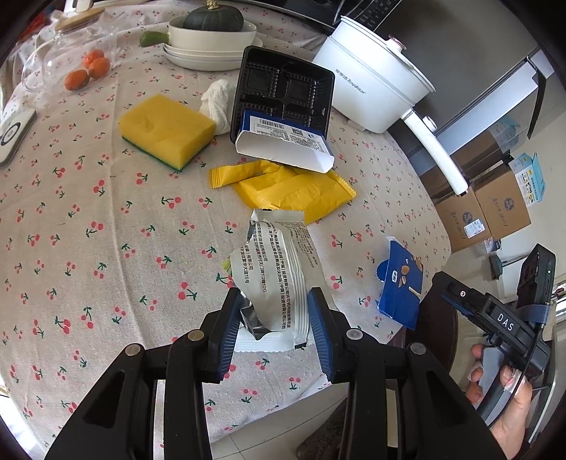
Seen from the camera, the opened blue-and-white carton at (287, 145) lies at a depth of 18.4 centimeters.
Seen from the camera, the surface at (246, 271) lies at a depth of 12.1 centimeters.
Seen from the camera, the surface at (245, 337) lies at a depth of 11.9 centimeters.
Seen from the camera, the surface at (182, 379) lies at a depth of 5.2 centimeters.
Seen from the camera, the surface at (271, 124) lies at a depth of 19.0 centimeters.
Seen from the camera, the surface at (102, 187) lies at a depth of 14.8 centimeters.
